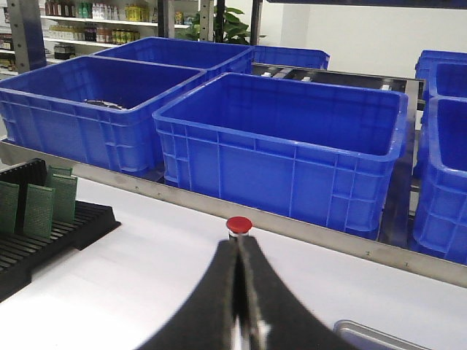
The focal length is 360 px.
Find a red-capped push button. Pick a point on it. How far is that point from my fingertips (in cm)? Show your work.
Where the fingertips would meet: pixel (240, 265), depth: about 11.7 cm
Red-capped push button: pixel (238, 225), depth: about 52.1 cm
Ahead = object depth - fingertip depth = 52.1 - 11.7 = 40.4 cm
Right of the fingertips: about 0.8 cm
Down from the fingertips: about 5.4 cm
Distance = sqrt(ahead^2 + right^2 + down^2) = sqrt(40.4^2 + 0.8^2 + 5.4^2) = 40.8 cm
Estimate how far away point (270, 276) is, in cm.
8.8
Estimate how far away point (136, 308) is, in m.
0.46
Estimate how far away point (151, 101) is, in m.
0.73
